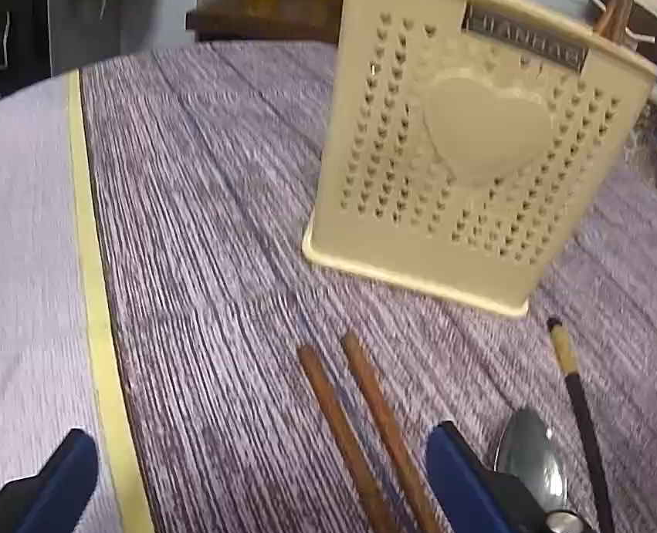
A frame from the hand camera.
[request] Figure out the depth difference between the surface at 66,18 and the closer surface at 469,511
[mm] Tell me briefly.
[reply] By about 524 mm.
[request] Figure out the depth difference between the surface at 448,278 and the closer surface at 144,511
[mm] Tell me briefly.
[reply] By about 109 mm.
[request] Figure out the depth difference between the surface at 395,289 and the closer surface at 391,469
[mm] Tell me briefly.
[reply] By about 79 mm.
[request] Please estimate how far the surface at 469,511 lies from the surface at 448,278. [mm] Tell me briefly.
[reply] Around 169 mm.
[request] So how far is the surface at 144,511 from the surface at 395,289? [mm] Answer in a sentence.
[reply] My estimate is 164 mm.
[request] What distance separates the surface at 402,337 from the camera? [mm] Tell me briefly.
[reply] About 224 mm.
